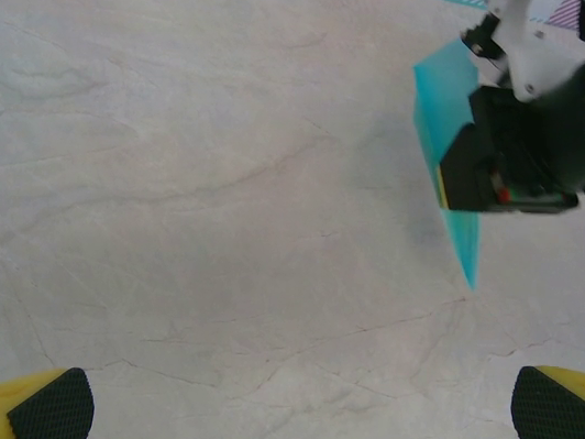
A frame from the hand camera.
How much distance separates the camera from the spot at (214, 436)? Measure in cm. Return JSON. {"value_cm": 25.9}
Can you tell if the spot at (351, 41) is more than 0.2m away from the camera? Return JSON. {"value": true}
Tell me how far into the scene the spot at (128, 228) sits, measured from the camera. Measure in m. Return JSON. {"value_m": 0.311}
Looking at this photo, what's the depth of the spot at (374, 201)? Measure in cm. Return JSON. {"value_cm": 38.0}
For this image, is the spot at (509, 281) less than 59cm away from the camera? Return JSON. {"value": true}
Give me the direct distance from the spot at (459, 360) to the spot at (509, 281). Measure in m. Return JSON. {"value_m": 0.097}
